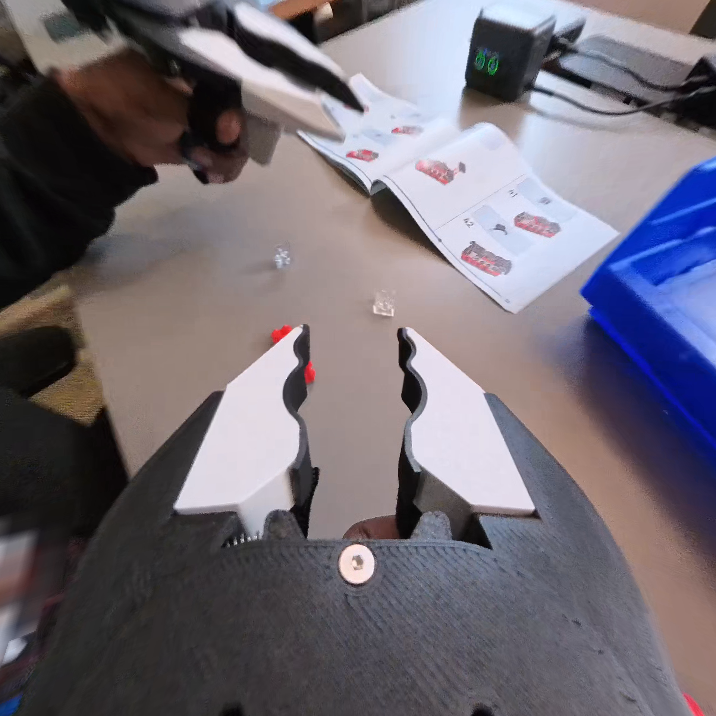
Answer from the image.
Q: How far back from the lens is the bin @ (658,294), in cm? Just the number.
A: 16.6
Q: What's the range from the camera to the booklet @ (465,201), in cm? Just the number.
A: 27.2
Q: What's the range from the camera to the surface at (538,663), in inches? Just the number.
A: 1.6
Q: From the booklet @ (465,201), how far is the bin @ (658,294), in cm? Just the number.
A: 16.5
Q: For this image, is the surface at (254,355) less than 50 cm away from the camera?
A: yes
